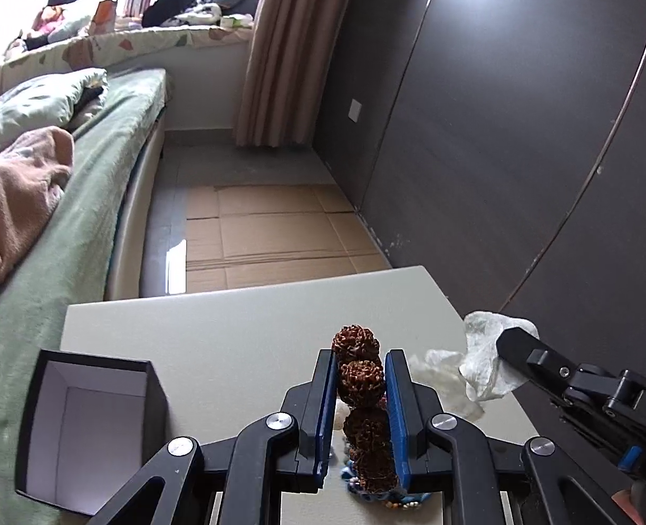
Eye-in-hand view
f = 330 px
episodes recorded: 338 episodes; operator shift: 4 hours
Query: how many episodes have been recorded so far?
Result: 338 episodes
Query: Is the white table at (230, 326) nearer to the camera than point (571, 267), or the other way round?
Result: white table at (230, 326)
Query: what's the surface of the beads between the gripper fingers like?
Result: they're rough and bumpy, with deep grooves all over.
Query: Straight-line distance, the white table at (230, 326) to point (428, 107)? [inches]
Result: 33.9
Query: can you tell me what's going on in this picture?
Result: a gripper is holding a string of bumpy brown beads over a white table in a bedroom, with an open box on the left and another robot arm holding a white tissue or cloth on the right.
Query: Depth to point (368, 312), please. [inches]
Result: 13.5
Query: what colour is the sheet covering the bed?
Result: light green
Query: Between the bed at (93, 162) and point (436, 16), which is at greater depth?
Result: point (436, 16)
